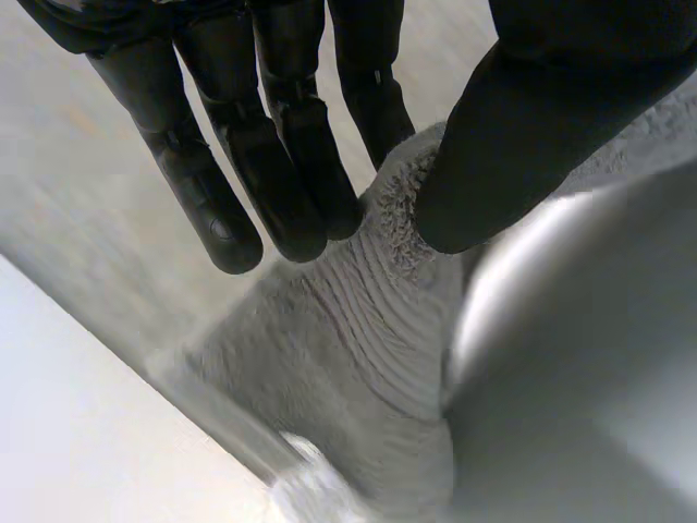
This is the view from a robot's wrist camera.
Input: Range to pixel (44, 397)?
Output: Roughly 51.1 cm from the viewpoint.
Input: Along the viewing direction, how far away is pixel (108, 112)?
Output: Somewhere near 62.9 cm.
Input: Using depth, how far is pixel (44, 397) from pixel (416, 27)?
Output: roughly 70.8 cm
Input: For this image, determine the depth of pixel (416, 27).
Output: That's 63.6 cm.
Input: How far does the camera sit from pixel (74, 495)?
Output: Pixel (74, 495) sits about 43.2 cm away.
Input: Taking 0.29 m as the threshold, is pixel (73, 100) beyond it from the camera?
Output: yes
